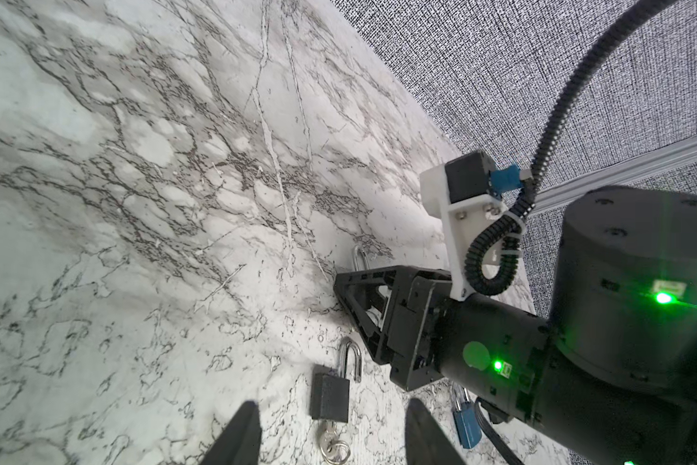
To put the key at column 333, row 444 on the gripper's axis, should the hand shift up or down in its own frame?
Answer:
Down.
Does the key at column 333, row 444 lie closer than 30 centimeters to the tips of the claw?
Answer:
Yep.
